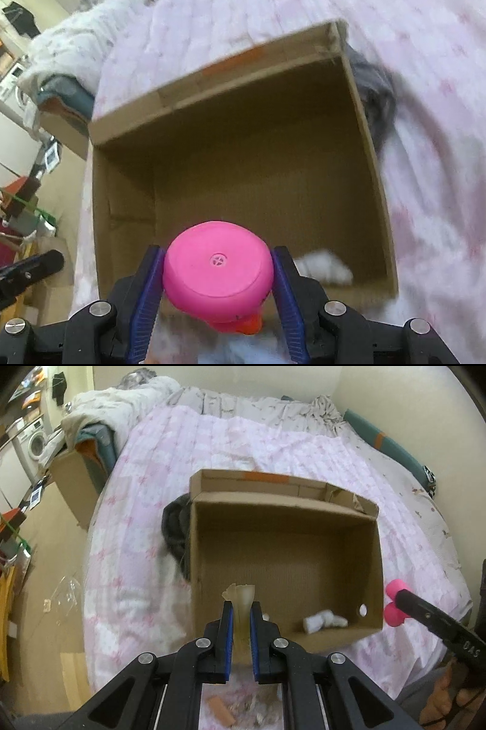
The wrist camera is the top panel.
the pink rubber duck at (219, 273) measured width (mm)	41
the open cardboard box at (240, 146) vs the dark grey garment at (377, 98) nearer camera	dark grey garment
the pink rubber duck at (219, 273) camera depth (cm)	9.9
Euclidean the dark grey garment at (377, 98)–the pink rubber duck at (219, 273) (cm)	26.3
